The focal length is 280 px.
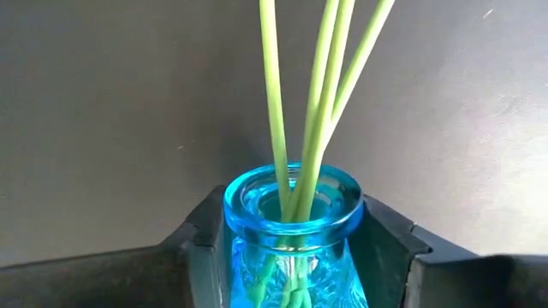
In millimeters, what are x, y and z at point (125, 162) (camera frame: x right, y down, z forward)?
(-69, 3, 124)

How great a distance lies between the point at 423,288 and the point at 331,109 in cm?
5.2

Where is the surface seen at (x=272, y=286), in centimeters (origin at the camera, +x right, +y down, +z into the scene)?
(-0.2, 3.9, 8.3)

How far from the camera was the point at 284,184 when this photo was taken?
0.300 ft

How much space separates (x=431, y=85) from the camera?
0.129m

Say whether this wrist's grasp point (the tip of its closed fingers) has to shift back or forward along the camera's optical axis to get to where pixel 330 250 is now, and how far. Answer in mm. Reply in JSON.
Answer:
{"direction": "back", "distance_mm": 27}

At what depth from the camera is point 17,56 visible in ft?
0.355

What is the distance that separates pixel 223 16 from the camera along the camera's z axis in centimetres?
11.1

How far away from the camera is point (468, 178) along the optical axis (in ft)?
0.472

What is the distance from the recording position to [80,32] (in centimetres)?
10.8

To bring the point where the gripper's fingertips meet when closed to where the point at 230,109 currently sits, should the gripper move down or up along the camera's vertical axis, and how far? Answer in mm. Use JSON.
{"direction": "up", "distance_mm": 38}

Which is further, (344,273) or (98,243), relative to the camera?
(98,243)

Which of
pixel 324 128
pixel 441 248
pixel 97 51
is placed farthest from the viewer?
pixel 97 51

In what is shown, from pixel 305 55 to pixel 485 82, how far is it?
0.088 metres

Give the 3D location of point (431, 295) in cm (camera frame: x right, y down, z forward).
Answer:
(3.0, 2.8, 5.4)

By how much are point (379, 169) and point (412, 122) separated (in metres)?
0.027

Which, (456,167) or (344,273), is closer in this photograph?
(344,273)

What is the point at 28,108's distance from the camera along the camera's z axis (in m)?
0.114

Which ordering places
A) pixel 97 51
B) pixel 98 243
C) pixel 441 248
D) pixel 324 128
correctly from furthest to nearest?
pixel 98 243 > pixel 97 51 > pixel 324 128 > pixel 441 248

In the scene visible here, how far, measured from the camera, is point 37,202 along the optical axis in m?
0.125

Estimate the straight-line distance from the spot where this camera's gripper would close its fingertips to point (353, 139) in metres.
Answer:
0.043

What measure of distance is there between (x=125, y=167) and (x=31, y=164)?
0.039 metres

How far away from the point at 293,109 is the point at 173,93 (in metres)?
0.052

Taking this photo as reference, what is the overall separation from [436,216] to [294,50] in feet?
0.377

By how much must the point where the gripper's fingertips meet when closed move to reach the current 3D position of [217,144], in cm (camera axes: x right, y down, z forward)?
(-3.8, -2.4, 1.7)

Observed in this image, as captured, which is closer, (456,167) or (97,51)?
(97,51)

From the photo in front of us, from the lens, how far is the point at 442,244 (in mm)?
66
